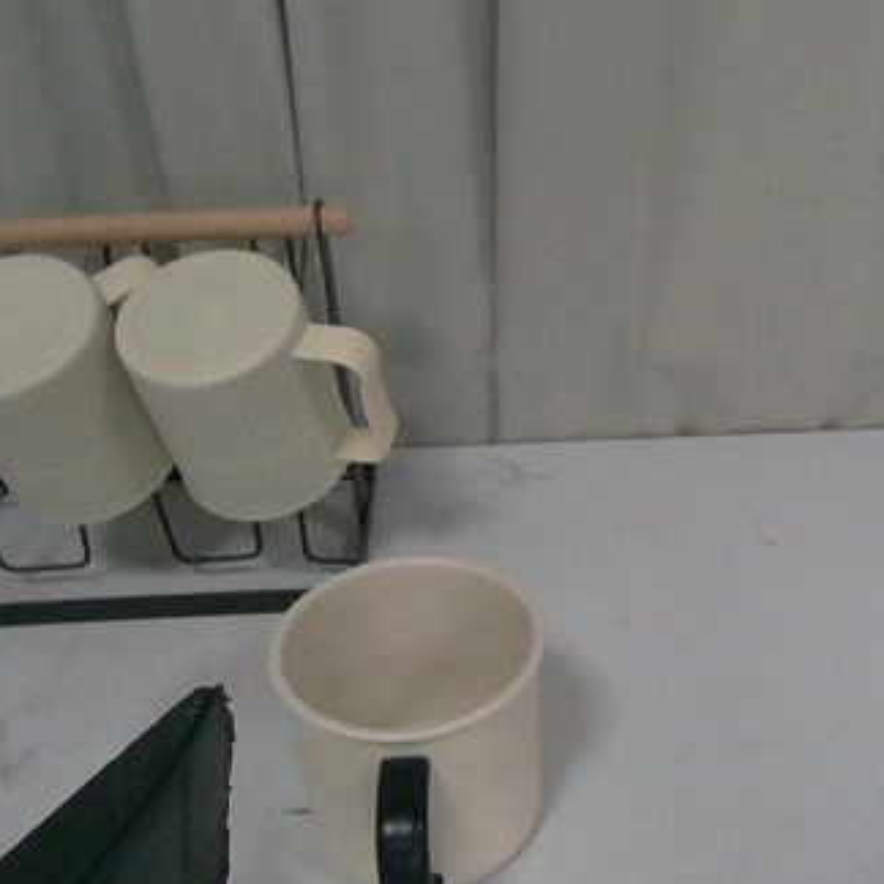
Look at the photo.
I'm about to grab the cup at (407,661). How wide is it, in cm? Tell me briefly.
The cup at (407,661) has a width of 8.4 cm.
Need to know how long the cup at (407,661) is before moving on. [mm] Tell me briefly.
Along its longest axis, the cup at (407,661) measures 119 mm.
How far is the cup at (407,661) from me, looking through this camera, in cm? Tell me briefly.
The cup at (407,661) lies at roughly 44.3 cm from the camera.
